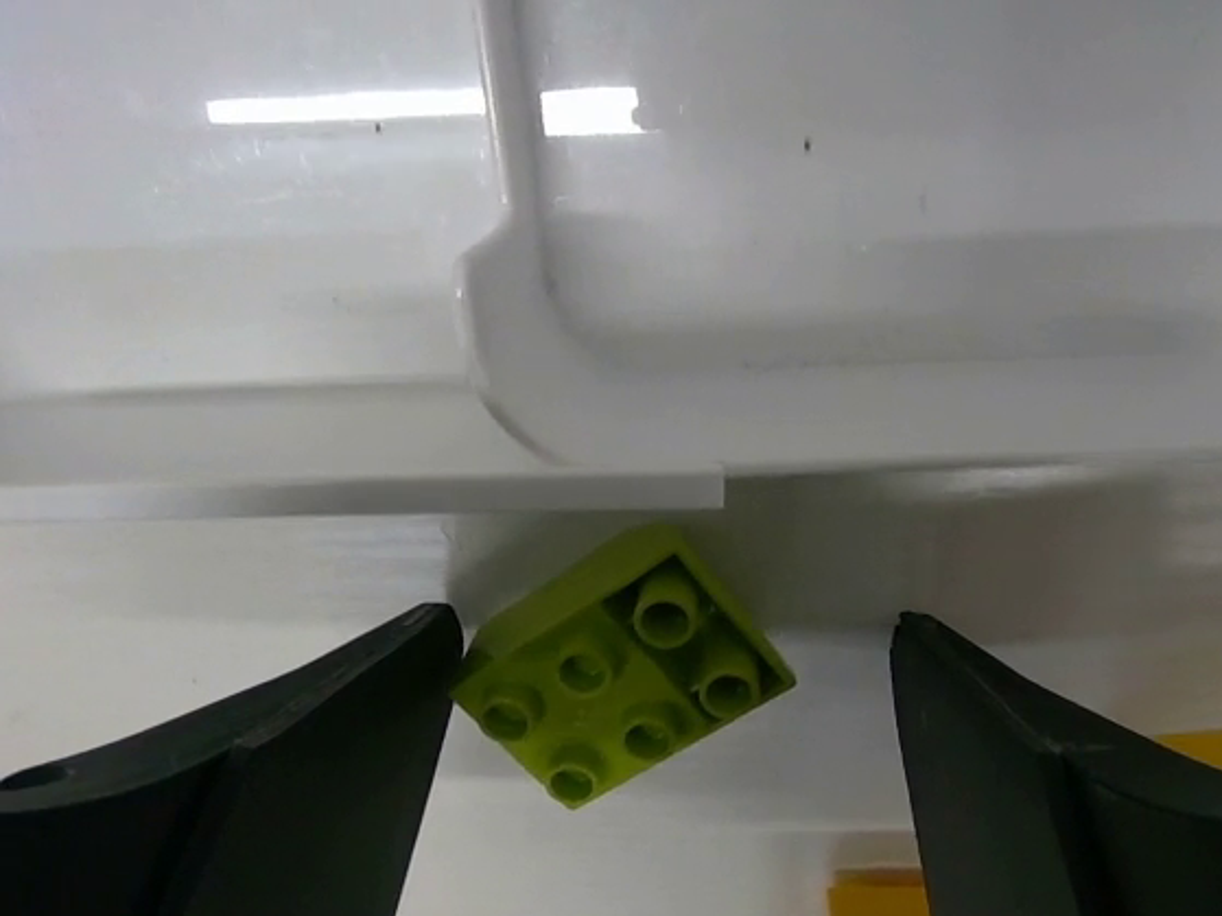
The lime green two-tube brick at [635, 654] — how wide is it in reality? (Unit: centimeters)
4.4 cm.
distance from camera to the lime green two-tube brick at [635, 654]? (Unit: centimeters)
13.4 cm.
